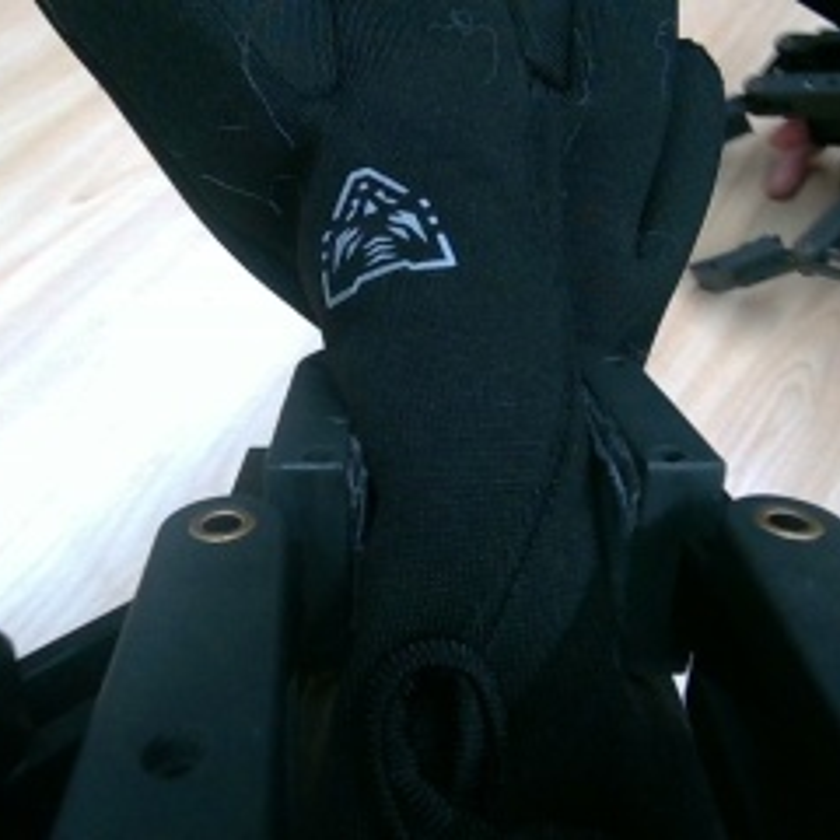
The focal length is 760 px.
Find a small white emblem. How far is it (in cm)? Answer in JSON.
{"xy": [383, 239], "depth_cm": 9.3}
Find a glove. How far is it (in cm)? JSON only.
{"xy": [467, 404], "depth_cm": 8.7}
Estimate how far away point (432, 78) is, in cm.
9.6
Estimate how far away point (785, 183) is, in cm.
38.2
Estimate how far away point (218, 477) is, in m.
0.296
